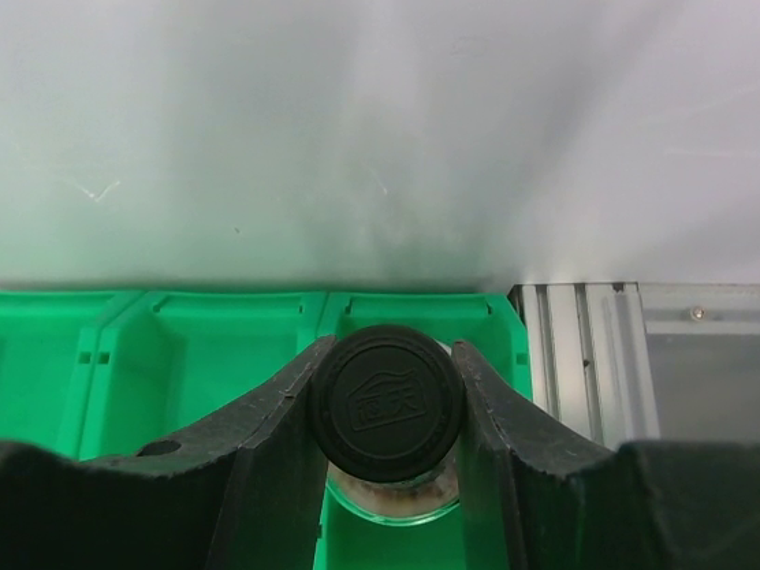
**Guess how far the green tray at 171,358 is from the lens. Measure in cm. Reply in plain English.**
The distance from the camera to the green tray at 171,358 comes out to 36.4 centimeters.

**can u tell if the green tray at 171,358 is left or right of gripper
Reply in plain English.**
Aligning the TCP with the green tray at 171,358 requires a shift to the left.

